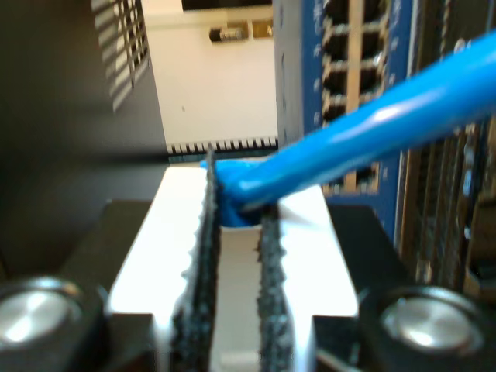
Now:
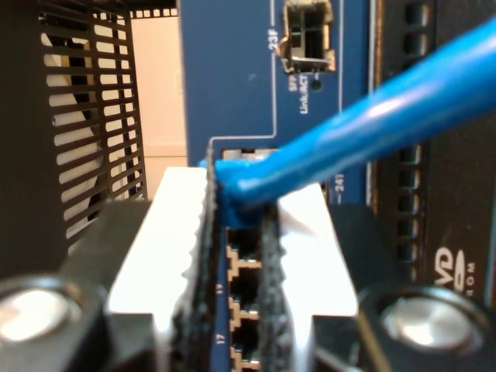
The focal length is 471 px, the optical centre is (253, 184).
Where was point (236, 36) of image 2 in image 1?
out of view
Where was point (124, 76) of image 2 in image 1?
out of view
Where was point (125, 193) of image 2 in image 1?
[145, 62]
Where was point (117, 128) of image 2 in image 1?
out of view
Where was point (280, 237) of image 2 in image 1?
moved
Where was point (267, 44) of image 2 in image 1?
out of view
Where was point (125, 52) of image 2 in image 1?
out of view
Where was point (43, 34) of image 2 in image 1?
out of view
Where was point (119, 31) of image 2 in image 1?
out of view
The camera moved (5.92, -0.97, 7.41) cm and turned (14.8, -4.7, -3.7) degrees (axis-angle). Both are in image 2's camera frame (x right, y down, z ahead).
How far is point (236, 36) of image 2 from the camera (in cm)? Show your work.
In image 1: out of view, so can't triangulate
Estimated depth ≈ 11.6 cm
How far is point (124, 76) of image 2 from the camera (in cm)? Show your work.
In image 1: out of view, so can't triangulate
Estimated depth ≈ 49.0 cm
